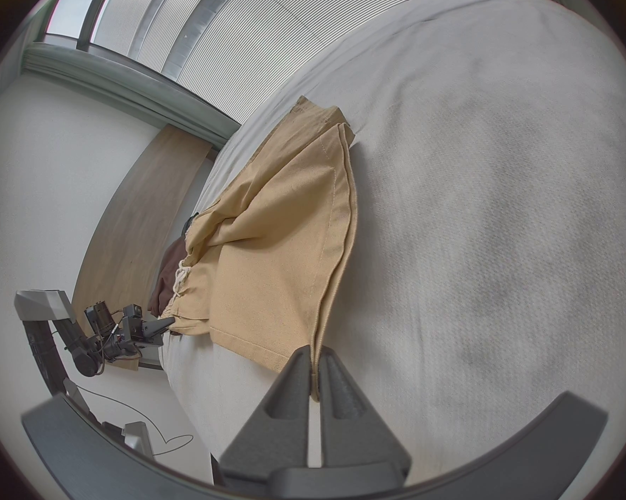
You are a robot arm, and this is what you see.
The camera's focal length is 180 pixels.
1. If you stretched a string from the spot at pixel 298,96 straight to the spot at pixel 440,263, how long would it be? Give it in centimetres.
55 cm.
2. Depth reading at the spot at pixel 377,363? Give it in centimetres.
10 cm.
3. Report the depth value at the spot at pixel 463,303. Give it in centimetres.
8 cm.
